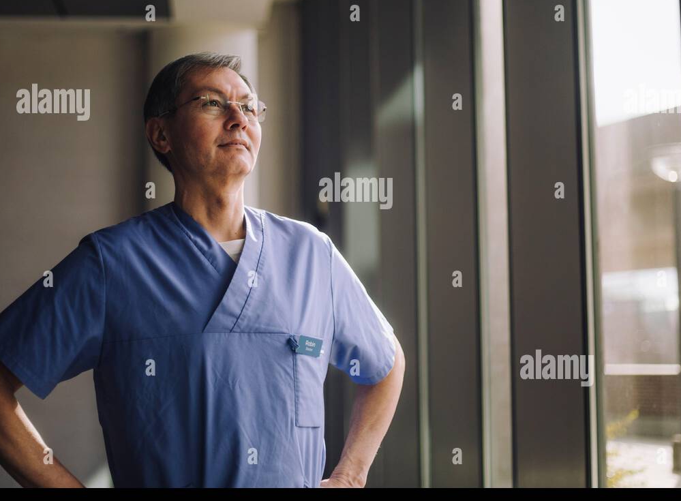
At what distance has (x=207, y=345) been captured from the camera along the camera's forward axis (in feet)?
4.23

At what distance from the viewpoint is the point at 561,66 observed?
1.45m

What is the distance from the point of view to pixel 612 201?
1.37m

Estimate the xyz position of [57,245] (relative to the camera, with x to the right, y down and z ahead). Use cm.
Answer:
(-58, -1, 156)

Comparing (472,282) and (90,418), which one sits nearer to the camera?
(90,418)

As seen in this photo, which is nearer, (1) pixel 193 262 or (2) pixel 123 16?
(1) pixel 193 262

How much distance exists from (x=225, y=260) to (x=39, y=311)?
0.32 metres

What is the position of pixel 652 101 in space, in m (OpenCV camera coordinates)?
(0.52, -0.25, 1.25)

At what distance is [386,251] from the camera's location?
2.00 meters

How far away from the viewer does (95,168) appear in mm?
1701

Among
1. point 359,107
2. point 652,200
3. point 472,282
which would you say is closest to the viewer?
point 652,200

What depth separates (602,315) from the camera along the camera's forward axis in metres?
1.40

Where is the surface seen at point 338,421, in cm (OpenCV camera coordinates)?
(0, 33, 145)

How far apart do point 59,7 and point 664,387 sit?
1.64m

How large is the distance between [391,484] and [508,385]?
343 millimetres

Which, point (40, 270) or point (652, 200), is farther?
point (40, 270)

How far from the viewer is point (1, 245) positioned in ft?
5.62

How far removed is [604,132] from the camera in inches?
54.8

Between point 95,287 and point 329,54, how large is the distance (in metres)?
1.04

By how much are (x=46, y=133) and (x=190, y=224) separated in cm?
63

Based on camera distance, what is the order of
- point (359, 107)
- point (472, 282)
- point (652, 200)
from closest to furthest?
1. point (652, 200)
2. point (472, 282)
3. point (359, 107)

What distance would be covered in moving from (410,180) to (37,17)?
1029 mm

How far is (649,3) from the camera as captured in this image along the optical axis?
128cm
